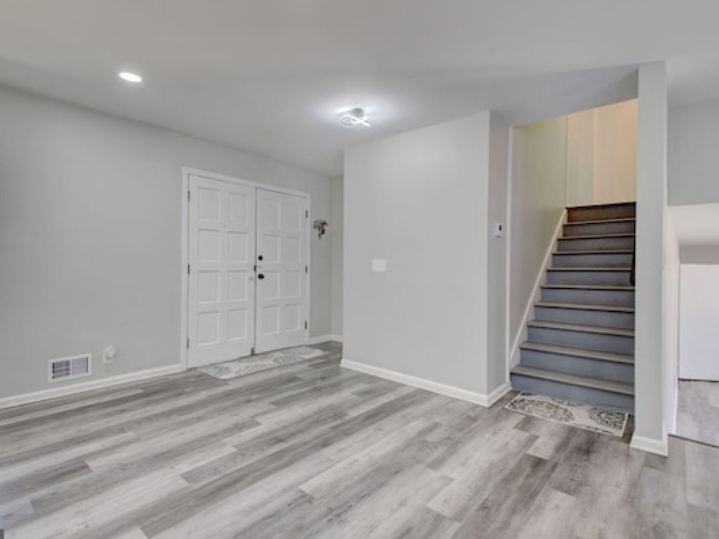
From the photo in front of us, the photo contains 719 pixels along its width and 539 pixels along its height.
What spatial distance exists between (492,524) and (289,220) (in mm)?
4146

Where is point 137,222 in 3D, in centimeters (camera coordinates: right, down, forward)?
(-221, -47, 359)

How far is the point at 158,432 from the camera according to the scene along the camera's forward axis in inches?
99.6

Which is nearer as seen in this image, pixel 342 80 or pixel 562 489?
pixel 562 489

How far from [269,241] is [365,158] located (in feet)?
5.52

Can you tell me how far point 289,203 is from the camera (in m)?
5.07

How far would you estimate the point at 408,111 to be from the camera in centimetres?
326

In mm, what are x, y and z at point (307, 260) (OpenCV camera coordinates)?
(-768, -137, 5344)

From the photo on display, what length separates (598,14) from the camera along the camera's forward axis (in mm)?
1983

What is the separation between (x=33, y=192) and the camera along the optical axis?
2963mm

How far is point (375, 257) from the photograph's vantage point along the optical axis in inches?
159

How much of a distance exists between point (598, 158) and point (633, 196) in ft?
2.85

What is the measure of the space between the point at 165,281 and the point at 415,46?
10.5 ft

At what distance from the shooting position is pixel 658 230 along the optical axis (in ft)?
8.09

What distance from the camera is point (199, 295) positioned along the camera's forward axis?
4076mm

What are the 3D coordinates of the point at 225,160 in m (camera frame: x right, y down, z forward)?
(-1.58, -1.28, 4.28)

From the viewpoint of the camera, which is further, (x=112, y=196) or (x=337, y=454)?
(x=112, y=196)

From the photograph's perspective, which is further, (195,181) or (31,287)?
(195,181)

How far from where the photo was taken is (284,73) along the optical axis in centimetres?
261

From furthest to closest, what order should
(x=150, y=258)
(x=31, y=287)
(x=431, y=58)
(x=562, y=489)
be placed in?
(x=150, y=258)
(x=31, y=287)
(x=431, y=58)
(x=562, y=489)

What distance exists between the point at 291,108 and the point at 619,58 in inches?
94.8

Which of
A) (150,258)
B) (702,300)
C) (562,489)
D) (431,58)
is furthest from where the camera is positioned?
(702,300)

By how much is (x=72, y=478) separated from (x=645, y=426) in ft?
11.5
